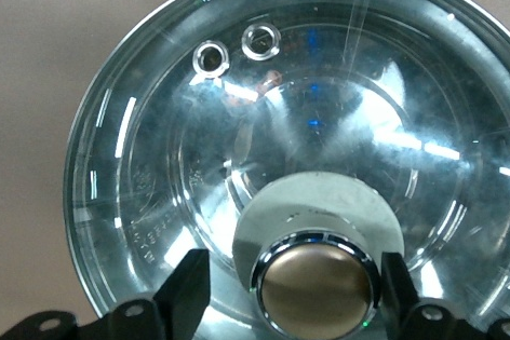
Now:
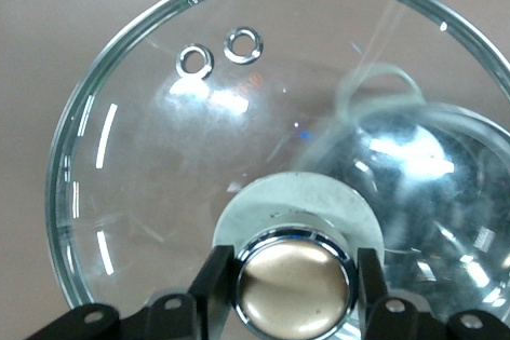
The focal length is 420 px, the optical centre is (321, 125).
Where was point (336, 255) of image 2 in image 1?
moved
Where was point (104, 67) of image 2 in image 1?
moved
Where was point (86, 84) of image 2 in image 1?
moved
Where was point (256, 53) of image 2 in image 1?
moved
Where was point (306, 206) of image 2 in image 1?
moved
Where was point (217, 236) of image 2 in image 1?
moved
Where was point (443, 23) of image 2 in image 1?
moved
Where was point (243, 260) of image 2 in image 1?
moved
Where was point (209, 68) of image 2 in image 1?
moved
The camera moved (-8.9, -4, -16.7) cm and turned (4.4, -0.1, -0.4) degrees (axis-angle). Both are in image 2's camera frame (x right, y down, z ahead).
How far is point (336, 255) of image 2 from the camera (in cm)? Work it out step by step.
Match in image 1: it moved, so can't triangulate
Estimated depth ≈ 14.5 cm
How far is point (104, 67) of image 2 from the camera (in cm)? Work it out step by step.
Match in image 1: it moved, so can't triangulate
Estimated depth ≈ 18.8 cm
